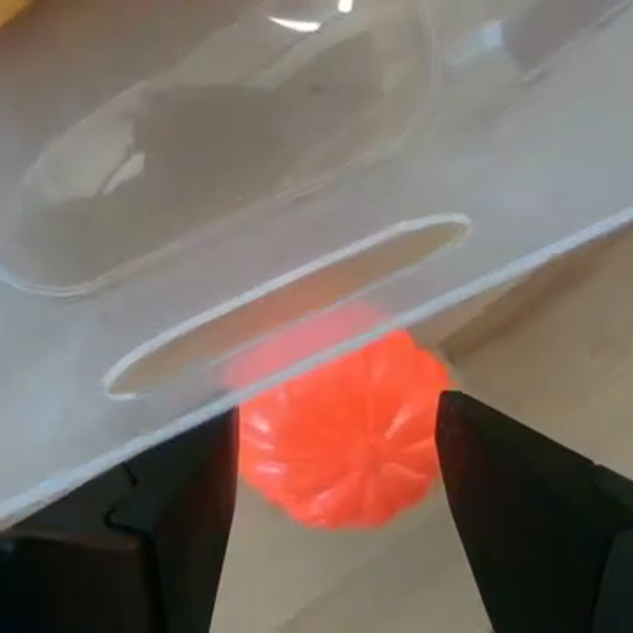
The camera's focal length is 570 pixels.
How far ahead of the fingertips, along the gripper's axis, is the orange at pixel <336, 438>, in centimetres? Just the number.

0.8

